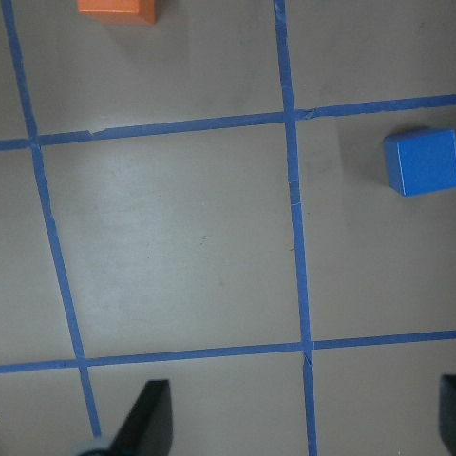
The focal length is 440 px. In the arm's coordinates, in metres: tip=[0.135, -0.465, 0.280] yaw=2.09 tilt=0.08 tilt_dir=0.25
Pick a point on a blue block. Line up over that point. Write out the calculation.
Blue block: pixel (421, 156)
Where the gripper would land: (287, 232)
Gap right in the picture ≈ 0.113 m
Gap up in the picture ≈ 0.074 m
Picture right, in the arm's axes = (cos(yaw), sin(yaw)) = (cos(2.09), sin(2.09)) = (-0.496, 0.868)
Picture up, in the arm's axes = (-sin(yaw), cos(yaw)) = (-0.868, -0.496)
Move = gap right × picture right + gap up × picture up = 0.113 × (-0.496, 0.868) + 0.074 × (-0.868, -0.496) = (-0.120, 0.061) m
Target = tip + move = (0.135, -0.465) + (-0.120, 0.061) = (0.015, -0.404) m
Length of the move = √((-0.120)² + 0.061²) = 0.135 m
Lined up already (within 0.02 m)? 0.135 ≥ 0.02, so no
